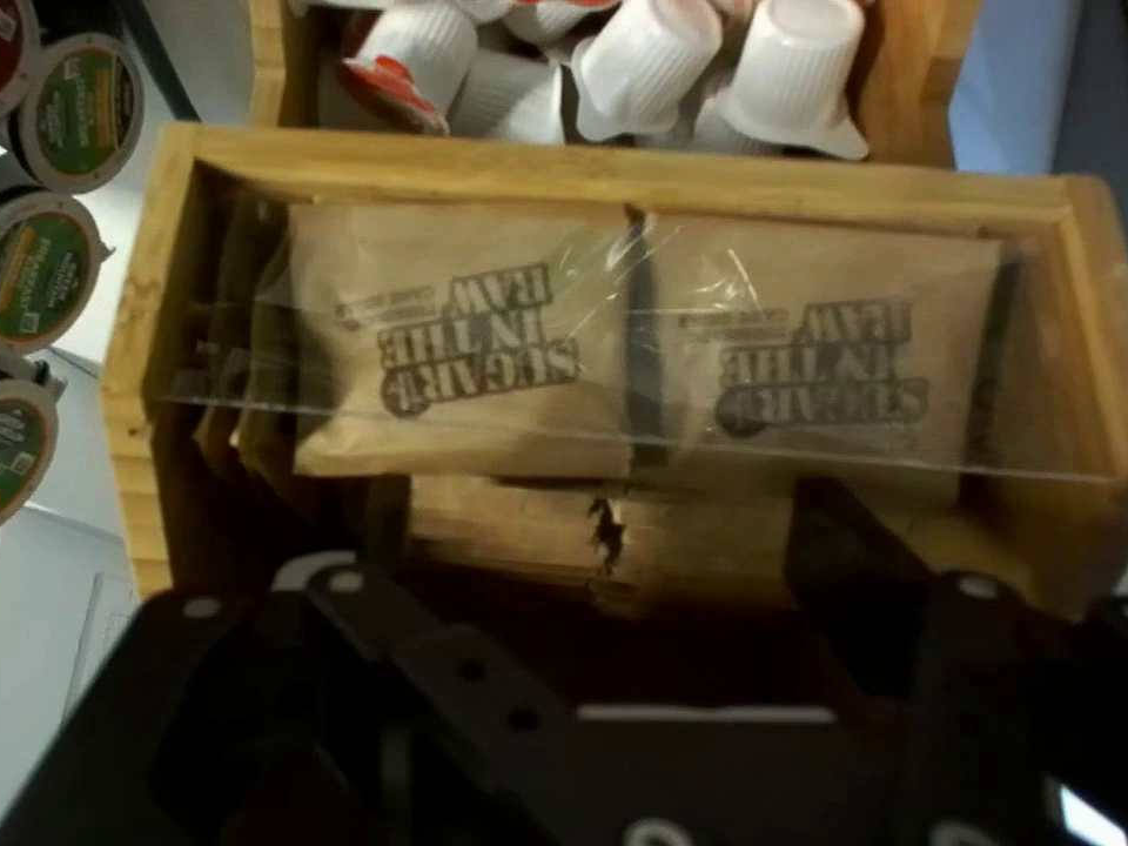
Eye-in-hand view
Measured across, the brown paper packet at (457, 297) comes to 58 millimeters.
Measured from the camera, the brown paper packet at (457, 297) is 154 millimeters away.
